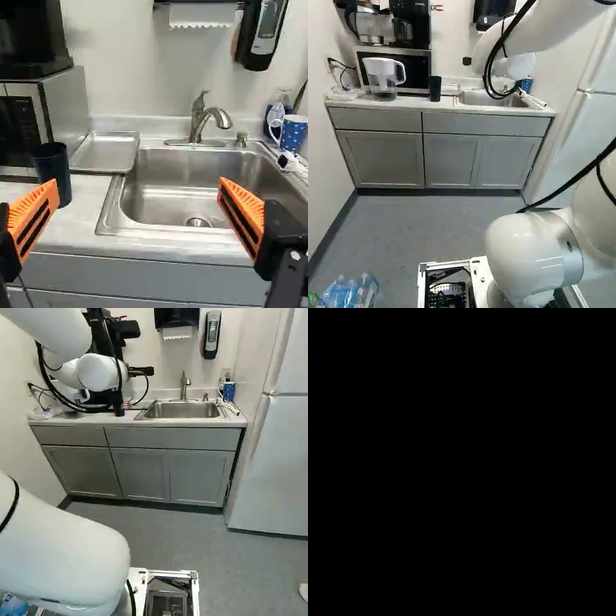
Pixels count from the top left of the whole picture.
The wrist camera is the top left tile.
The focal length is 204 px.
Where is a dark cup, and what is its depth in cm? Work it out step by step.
Position in the image: (55, 173)
Edge pixels: (39, 177), (69, 173)
Size in the image = sqrt((69 - 39)**2 + (177 - 173)**2) = 30 px
True size ~ 7.6 cm
Distance from the camera = focal length * true size / size in the image = 204 * 7.6 / 30 = 51.7 cm
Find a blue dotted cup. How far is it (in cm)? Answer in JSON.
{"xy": [295, 132], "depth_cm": 77.1}
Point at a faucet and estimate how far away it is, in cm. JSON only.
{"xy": [203, 116], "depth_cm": 77.5}
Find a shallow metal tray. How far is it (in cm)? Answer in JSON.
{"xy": [105, 153], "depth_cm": 82.4}
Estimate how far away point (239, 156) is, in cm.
84.7
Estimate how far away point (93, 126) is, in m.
0.99
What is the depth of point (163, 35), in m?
0.82
